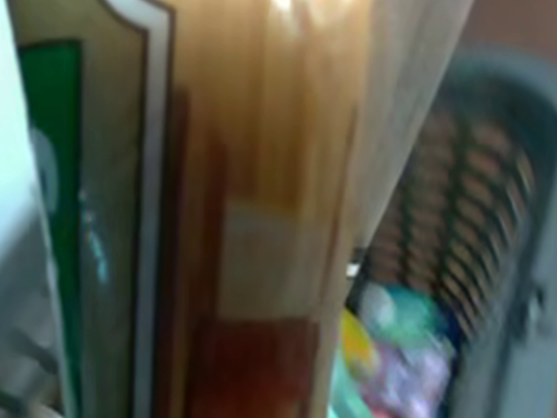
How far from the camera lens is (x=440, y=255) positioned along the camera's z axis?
1.377ft

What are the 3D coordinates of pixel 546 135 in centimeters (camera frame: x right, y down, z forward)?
(13.4, -3.7, 28.9)

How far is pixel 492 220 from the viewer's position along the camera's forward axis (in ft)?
1.193

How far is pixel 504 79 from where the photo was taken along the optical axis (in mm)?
307

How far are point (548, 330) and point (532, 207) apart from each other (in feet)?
0.234

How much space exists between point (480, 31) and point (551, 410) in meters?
0.672

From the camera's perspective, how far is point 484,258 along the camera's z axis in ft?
1.274

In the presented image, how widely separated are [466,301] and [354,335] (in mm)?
89

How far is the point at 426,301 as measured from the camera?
1.470 feet

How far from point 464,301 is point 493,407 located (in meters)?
0.223

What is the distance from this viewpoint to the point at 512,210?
0.345m

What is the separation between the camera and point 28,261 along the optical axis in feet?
1.016

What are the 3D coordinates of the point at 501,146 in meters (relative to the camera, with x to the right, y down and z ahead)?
(0.127, -0.036, 0.326)

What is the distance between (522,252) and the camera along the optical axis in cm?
25.3

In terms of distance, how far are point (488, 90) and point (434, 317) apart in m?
0.202

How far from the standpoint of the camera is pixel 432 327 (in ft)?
1.449

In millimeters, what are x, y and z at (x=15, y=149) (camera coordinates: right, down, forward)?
(-267, -61, 494)
